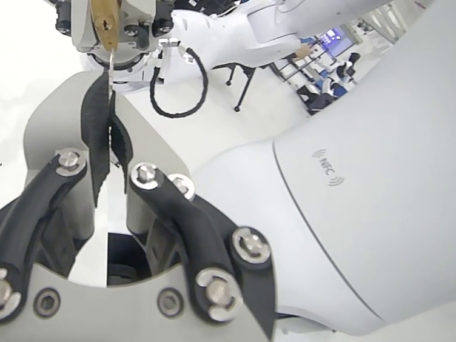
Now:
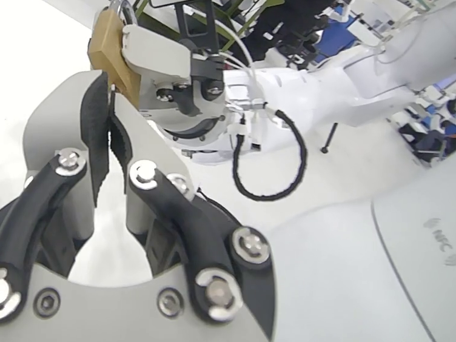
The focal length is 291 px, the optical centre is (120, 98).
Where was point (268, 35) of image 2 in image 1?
[192, 2]
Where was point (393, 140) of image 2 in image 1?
[292, 99]
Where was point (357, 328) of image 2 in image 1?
hidden
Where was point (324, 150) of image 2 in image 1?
[236, 109]
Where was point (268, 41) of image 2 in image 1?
[192, 7]
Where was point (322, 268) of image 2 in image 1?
[234, 196]
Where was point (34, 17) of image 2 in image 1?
out of view
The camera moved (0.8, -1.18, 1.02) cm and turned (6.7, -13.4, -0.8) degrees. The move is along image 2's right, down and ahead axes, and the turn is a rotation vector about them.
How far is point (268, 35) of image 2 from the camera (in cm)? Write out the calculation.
Same point in image 1: (192, 2)
Lens distortion: small
With the camera's turn undone = (192, 2) rotated by (-6.7, 13.4, 0.8) degrees = (268, 33)
Parallax in y = 33 − 35 = -2 px, too small to triangulate
Estimated depth ≈ 201.6 cm
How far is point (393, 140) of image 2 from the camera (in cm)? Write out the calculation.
Same point in image 1: (292, 99)
Lens distortion: too large to triangulate
Estimated depth ≈ 398.2 cm
